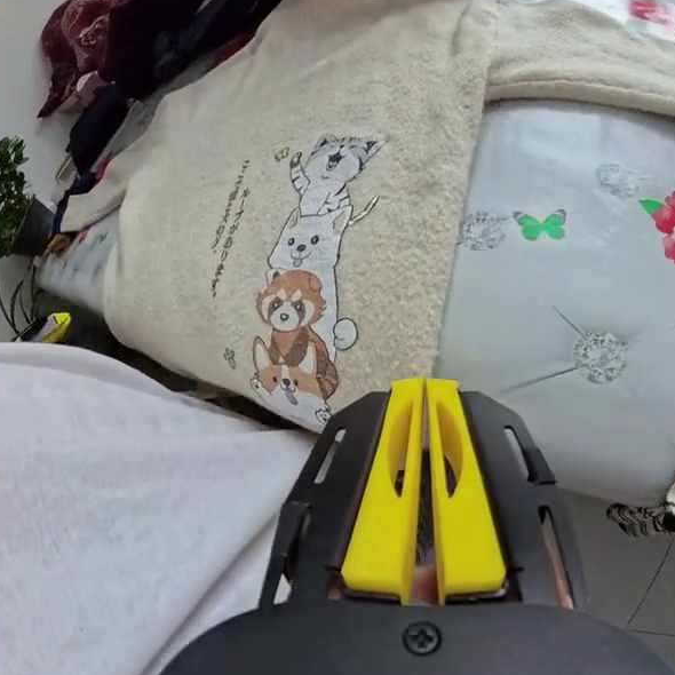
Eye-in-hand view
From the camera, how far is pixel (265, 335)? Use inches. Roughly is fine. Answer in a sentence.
Pixel (265, 335) sits about 14 inches away.
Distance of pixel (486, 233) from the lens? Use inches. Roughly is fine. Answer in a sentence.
That's 11 inches.
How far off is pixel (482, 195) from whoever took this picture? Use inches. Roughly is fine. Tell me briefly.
Maybe 11 inches.
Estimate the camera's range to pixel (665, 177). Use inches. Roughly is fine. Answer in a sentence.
The camera is 8 inches from pixel (665, 177).
